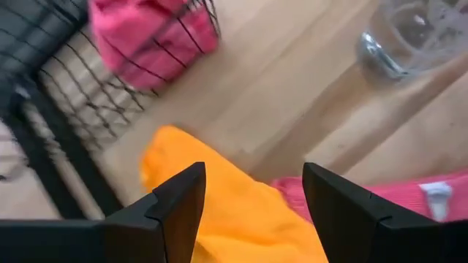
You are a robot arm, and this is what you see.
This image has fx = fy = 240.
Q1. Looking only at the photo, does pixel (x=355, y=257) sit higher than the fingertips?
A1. no

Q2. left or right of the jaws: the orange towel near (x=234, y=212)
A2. left

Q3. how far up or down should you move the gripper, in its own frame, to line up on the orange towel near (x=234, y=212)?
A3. down: 0.117 m

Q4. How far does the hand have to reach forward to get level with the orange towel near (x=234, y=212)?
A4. roughly 0.121 m

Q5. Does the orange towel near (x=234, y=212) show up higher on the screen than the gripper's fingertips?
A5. no

